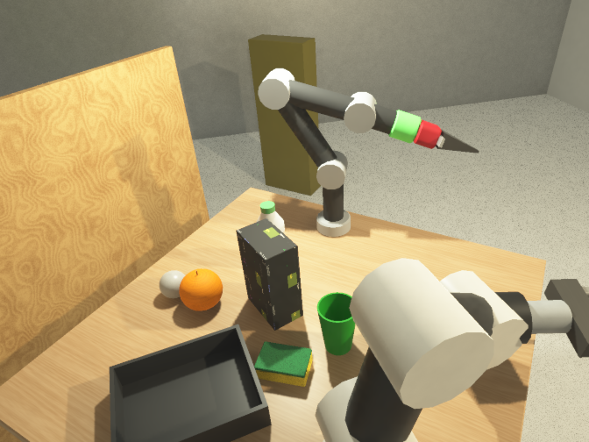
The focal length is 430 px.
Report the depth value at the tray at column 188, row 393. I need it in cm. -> 70.3 cm.
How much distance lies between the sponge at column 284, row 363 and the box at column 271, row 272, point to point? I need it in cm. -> 15.0 cm.
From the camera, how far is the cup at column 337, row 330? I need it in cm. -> 69.5 cm.
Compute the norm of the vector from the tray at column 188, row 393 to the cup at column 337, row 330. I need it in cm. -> 26.1 cm.
